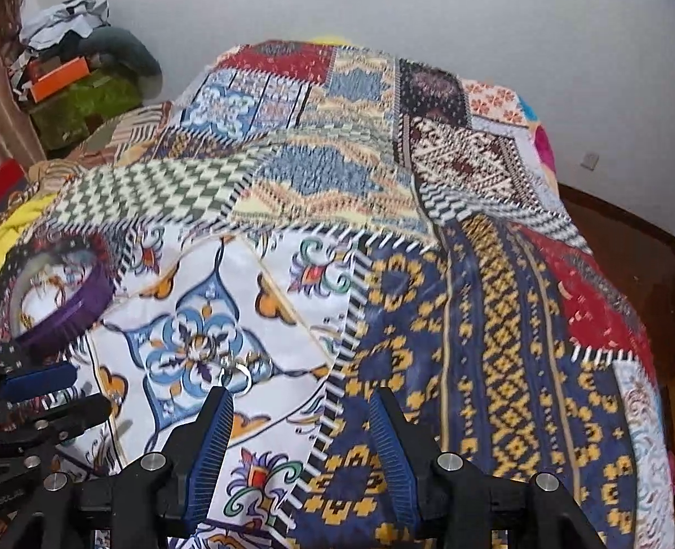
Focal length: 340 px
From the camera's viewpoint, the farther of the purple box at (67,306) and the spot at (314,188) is the spot at (314,188).
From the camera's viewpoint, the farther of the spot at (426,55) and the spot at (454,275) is the spot at (426,55).
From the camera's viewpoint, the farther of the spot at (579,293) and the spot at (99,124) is the spot at (99,124).
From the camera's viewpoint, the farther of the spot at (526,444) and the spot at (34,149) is the spot at (34,149).
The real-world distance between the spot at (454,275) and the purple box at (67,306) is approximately 27 cm.
